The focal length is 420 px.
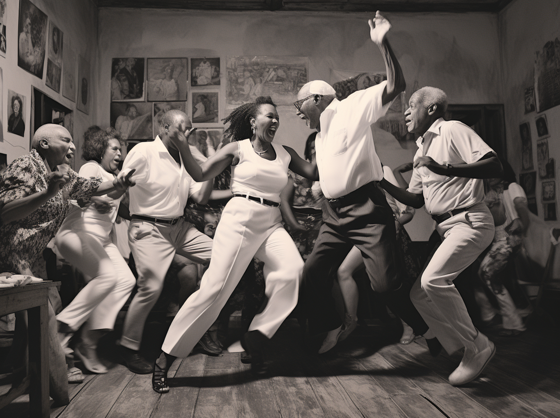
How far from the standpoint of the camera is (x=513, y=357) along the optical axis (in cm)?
304

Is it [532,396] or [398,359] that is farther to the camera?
[398,359]

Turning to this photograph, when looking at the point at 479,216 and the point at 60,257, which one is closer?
the point at 479,216

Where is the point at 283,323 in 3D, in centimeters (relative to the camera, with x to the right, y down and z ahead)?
(4, 116, 426)

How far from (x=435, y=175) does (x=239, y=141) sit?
4.35ft

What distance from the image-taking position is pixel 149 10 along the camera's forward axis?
17.6ft

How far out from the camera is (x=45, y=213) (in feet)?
7.78

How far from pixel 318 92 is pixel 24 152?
2.47m

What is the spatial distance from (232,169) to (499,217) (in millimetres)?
2991

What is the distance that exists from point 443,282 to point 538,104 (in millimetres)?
3595

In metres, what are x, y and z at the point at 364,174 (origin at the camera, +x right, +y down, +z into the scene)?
(0.55, -0.22, 2.74)

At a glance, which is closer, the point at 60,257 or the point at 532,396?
the point at 532,396

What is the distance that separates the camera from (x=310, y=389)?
238 centimetres

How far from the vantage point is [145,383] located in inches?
100

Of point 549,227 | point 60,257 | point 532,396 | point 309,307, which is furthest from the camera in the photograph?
point 549,227

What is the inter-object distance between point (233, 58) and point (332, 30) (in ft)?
4.41

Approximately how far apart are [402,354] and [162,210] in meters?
2.06

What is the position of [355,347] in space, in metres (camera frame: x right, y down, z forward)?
(0.60, 1.10, 3.37)

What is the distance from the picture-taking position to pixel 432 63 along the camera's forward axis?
5.59 metres

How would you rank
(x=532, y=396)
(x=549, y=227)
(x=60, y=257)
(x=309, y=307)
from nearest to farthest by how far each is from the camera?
(x=532, y=396) < (x=309, y=307) < (x=60, y=257) < (x=549, y=227)

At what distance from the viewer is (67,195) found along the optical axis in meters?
2.61

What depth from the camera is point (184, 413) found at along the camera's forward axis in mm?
2061

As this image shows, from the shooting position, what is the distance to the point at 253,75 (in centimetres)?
539
